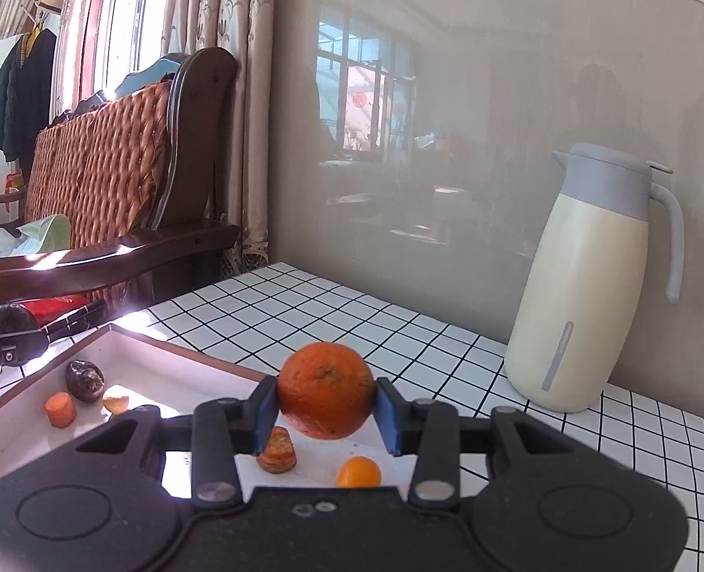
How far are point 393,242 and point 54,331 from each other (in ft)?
2.041

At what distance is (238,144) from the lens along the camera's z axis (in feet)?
2.057

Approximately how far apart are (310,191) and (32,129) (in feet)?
6.458

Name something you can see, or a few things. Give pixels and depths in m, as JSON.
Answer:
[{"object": "dark wrinkled fruit", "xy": [84, 380], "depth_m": 0.267}, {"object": "cream thermos jug", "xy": [589, 278], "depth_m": 0.296}, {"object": "large orange", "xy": [326, 390], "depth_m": 0.118}, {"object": "box", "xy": [145, 352], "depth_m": 0.325}, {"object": "black-and-white checked tablecloth", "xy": [336, 312], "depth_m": 0.511}]

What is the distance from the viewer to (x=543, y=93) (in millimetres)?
381

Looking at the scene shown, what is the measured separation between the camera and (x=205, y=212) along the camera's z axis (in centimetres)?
65.1

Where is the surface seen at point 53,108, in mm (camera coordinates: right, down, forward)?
(-1536, -957, 1304)

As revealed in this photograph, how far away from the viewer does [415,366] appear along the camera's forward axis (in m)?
0.410

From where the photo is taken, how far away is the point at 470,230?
0.493 m

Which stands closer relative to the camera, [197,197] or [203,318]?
[203,318]

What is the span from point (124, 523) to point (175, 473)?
0.237 m

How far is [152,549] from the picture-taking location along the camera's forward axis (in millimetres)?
36

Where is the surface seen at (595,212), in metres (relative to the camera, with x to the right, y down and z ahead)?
(0.224, -0.068, 0.283)

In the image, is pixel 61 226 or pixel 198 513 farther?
pixel 61 226

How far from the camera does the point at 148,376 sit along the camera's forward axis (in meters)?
0.327

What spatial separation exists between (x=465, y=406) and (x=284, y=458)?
0.192 meters

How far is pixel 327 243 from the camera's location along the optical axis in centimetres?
64.1

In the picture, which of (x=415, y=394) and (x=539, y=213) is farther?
(x=539, y=213)
